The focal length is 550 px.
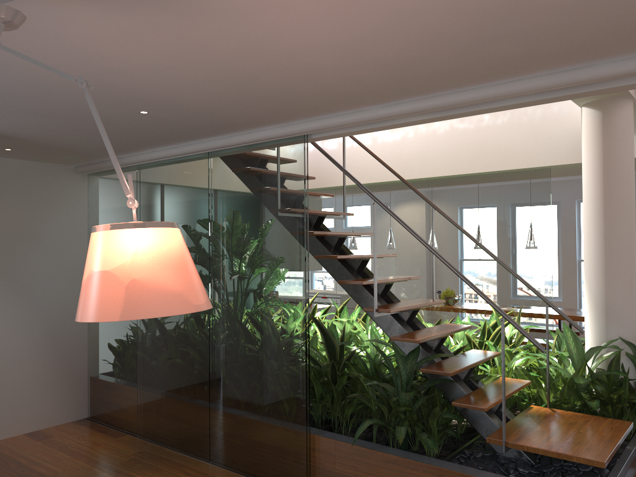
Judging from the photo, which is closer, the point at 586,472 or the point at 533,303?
the point at 586,472

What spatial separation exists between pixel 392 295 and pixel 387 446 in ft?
3.36

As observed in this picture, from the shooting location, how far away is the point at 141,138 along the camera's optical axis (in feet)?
12.7

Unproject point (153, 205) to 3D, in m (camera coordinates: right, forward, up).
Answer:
(-1.34, 4.48, 0.27)

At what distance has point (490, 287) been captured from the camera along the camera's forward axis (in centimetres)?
525

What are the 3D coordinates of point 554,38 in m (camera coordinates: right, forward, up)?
(0.89, 2.07, 0.75)

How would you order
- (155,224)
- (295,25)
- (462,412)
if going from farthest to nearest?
(462,412) > (295,25) > (155,224)

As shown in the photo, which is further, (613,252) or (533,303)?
(533,303)

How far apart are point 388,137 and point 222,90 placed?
334 cm

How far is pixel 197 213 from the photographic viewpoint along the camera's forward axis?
413 cm

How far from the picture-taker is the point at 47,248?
16.0 feet

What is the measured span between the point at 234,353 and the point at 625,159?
9.84 feet

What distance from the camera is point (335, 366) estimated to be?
12.5 feet

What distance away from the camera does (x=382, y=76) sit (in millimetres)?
2520

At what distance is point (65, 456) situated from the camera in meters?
4.18

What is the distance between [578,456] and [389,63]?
6.87ft

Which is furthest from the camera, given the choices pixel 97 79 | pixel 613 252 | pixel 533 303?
pixel 533 303

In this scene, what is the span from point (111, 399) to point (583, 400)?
382cm

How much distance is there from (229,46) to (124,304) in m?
1.21

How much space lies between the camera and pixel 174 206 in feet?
14.1

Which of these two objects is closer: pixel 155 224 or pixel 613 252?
pixel 155 224

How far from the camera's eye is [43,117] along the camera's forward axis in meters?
3.23

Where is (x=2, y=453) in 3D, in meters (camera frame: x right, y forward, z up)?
(-2.43, 4.25, -1.66)
